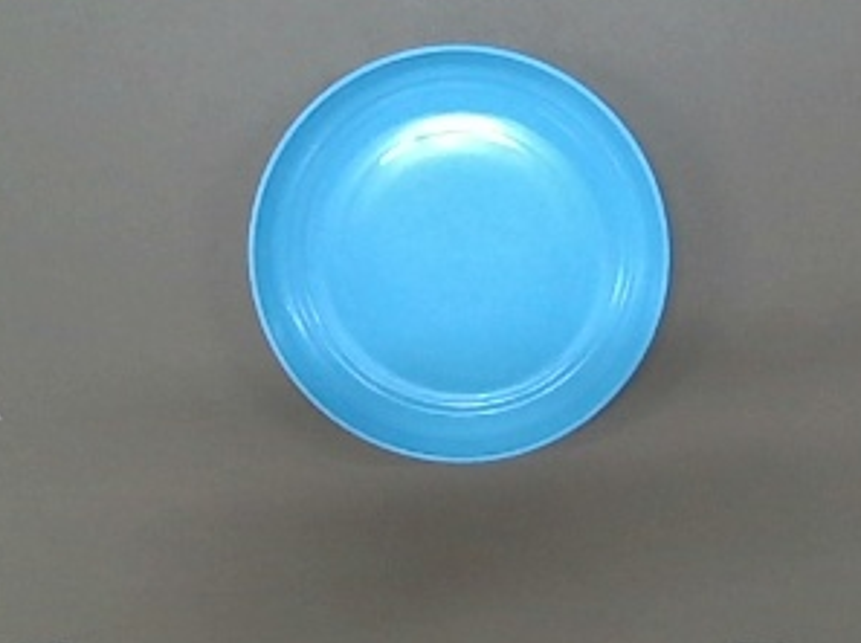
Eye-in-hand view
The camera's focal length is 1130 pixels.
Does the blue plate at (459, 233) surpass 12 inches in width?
No.

